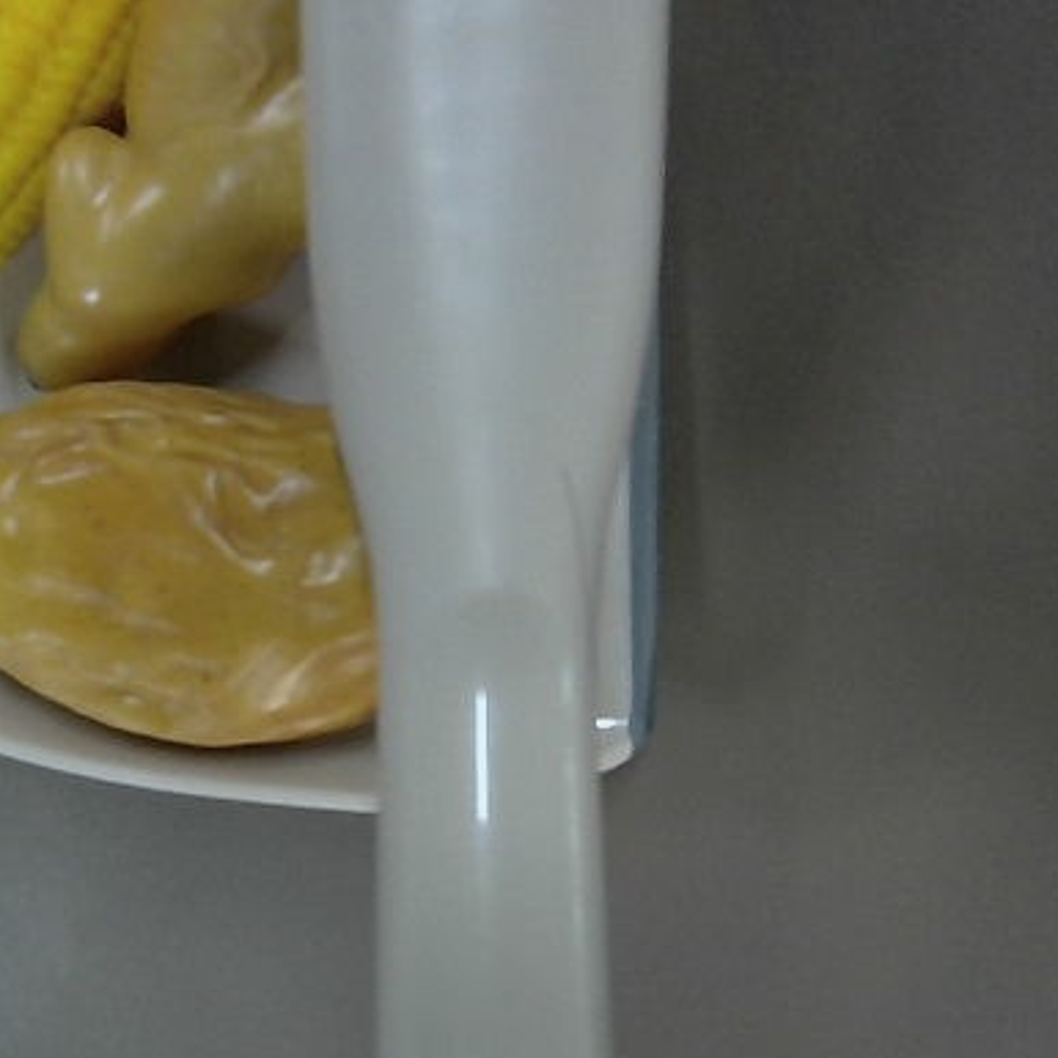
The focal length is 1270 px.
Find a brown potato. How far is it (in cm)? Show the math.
Pixel: (141, 548)
Edge pixels: (127, 383), (156, 736)
Span in the image = sqrt((156 - 127)^2 + (736 - 383)^2) = 354 px
Actual span: about 5.7 cm
Depth = focal length * actual span / span in the image = 1270 * 5.7 / 354 = 20.4 cm
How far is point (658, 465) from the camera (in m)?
0.21
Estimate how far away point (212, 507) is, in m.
0.20
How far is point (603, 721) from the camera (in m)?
0.21
